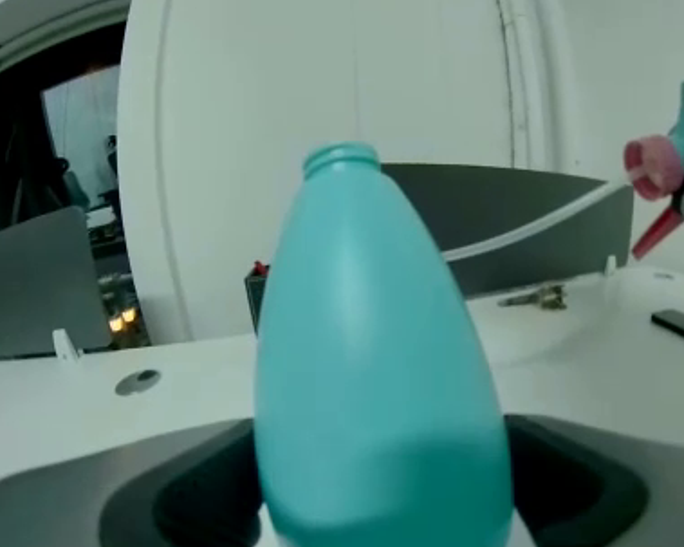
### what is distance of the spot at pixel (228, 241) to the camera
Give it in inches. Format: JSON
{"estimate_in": 24.4}

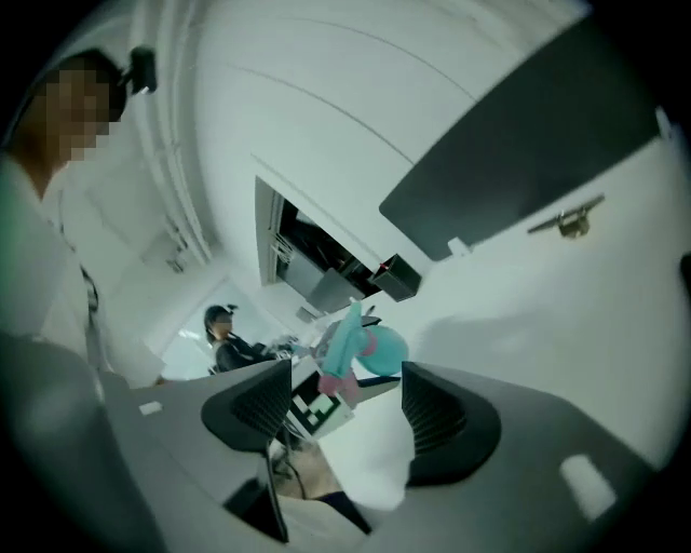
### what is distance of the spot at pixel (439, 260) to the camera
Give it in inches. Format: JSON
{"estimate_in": 18.9}

